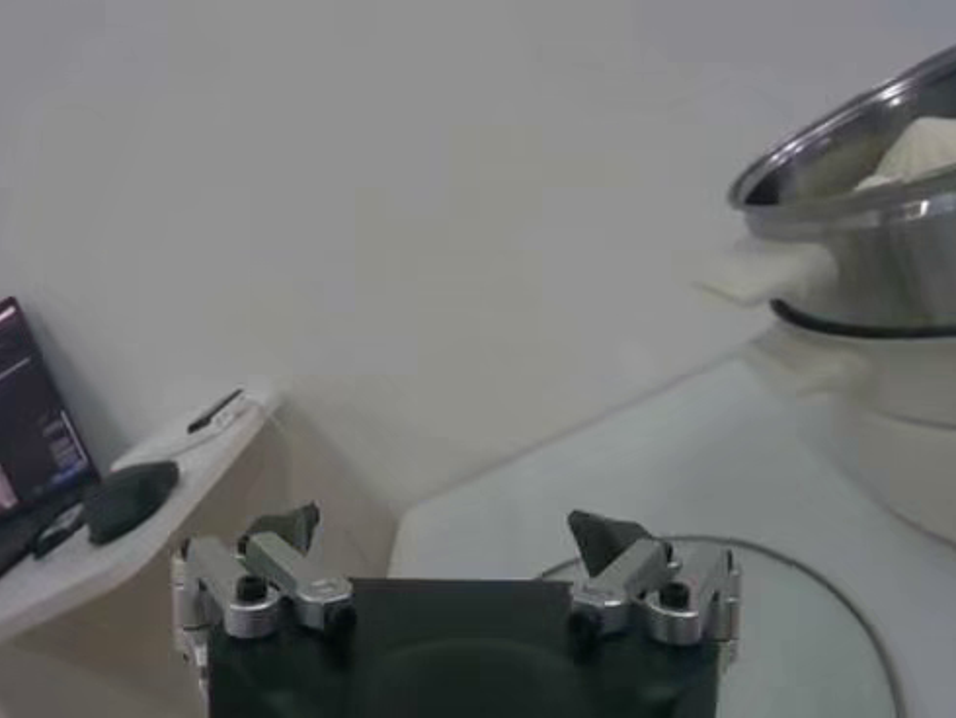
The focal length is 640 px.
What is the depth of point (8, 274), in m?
0.76
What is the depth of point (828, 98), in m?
0.60
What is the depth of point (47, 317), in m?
0.77
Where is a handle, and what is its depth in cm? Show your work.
Position in the image: (765, 270)
Opposite edges: (705, 271), (836, 271)
Apparent size = 836 - 705 = 131 px
Actual size: about 7.2 cm
Depth = focal length * actual size / apparent size = 640 * 7.2 / 131 = 35.2 cm
